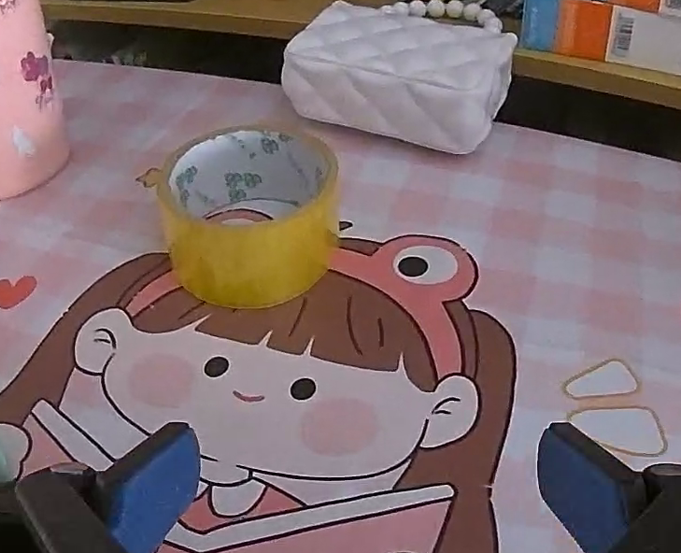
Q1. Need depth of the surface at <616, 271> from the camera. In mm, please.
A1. 314 mm

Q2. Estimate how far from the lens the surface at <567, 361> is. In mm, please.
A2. 272 mm

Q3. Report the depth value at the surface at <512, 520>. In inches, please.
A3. 8.6 in

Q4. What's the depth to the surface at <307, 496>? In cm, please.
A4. 22.8 cm

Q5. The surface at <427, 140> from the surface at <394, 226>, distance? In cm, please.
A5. 6.6 cm

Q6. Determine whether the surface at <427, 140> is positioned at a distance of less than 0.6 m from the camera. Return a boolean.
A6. True

